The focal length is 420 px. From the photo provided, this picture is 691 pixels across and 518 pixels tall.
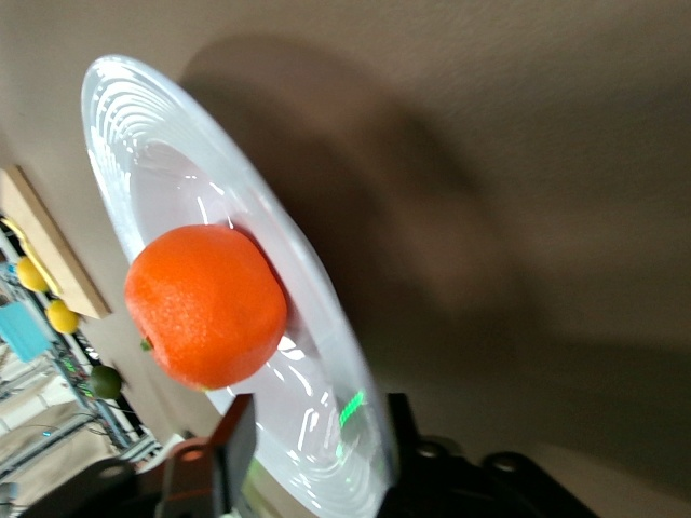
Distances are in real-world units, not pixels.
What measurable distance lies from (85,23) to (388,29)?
20.7 cm

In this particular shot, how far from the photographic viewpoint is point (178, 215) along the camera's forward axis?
19.9 cm

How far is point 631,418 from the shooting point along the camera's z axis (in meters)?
0.113

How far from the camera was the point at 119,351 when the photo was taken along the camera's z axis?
2.557 ft

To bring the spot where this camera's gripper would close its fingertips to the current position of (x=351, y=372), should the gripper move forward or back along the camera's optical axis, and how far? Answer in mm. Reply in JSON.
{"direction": "back", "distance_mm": 52}

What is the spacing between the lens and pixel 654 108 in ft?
0.257

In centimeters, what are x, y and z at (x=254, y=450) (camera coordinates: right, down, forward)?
(-3.5, 7.2, 15.7)

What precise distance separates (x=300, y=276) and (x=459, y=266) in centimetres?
5.0

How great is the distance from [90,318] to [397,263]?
0.895 meters

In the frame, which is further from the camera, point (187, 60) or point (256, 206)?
point (187, 60)

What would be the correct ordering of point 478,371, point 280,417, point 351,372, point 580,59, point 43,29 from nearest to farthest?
point 580,59
point 351,372
point 478,371
point 280,417
point 43,29

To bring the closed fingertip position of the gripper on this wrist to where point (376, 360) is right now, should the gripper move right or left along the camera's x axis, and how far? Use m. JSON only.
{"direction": "right", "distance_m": 0.023}

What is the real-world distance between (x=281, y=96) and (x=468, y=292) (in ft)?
0.305

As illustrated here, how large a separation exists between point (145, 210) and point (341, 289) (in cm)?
10.4

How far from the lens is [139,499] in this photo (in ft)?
0.338

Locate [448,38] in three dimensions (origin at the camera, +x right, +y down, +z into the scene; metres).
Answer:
(0.024, -0.053, 0.098)

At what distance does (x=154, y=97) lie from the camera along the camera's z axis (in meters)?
0.130

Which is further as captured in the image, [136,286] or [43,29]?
[43,29]

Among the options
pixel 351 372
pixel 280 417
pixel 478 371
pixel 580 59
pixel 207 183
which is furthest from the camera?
pixel 280 417

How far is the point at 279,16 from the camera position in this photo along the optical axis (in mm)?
131

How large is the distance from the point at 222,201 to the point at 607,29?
14.3 centimetres

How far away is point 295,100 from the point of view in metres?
0.144

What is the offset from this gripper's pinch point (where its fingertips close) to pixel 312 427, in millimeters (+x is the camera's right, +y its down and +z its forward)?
(-6, 22, 39)

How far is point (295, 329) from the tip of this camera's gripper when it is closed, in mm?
41

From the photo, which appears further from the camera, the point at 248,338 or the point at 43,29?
the point at 43,29

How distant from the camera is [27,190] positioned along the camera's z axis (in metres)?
0.577

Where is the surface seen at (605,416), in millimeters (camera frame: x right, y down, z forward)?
(73, 44, 118)
